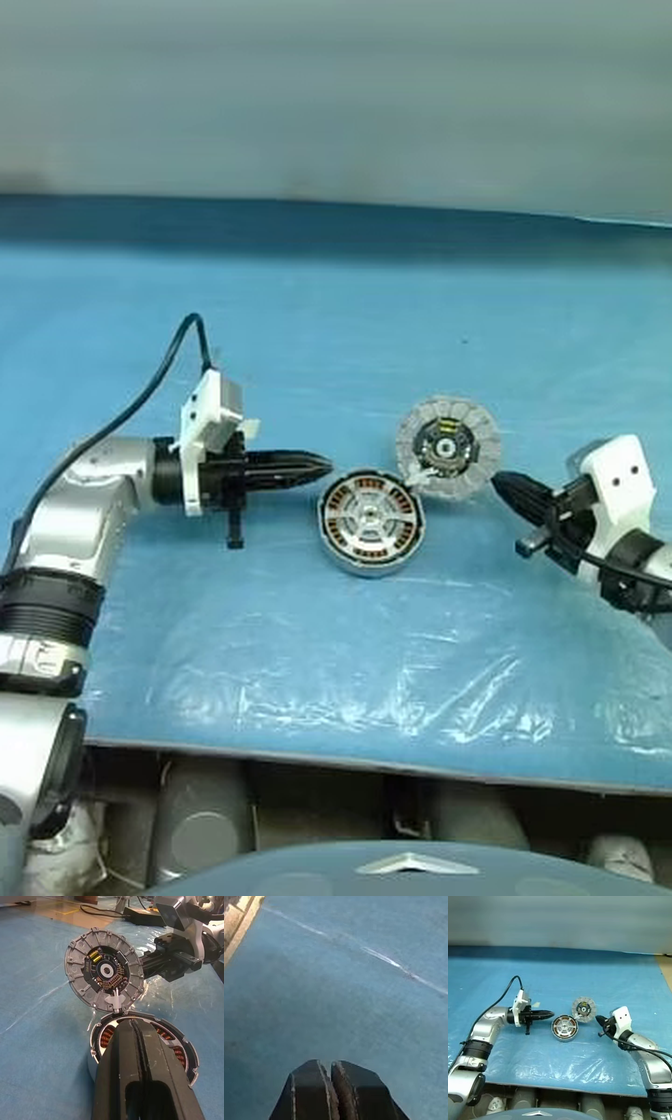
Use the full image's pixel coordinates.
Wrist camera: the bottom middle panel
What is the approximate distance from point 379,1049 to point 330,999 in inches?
1.20

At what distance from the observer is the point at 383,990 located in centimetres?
18.2

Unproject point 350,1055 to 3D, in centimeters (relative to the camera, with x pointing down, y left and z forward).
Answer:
(1.8, -0.5, 16.1)

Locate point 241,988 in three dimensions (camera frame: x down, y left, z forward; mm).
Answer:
(-8, 40, 182)

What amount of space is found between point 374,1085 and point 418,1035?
0.090 m

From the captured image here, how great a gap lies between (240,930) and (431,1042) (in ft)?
0.341

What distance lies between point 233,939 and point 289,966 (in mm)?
112

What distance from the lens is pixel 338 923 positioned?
0.210 meters

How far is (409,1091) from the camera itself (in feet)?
0.499

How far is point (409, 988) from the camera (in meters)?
0.183

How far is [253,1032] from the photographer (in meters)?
0.166

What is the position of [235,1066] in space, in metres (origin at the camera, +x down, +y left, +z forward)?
(0.022, 0.037, 0.155)

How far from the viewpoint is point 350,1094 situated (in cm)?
7.8

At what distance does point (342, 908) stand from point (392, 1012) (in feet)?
0.228

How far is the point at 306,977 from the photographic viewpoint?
187mm

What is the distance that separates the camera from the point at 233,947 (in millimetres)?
79

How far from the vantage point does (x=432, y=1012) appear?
17.5 cm

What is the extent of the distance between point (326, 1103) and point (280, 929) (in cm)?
14.6
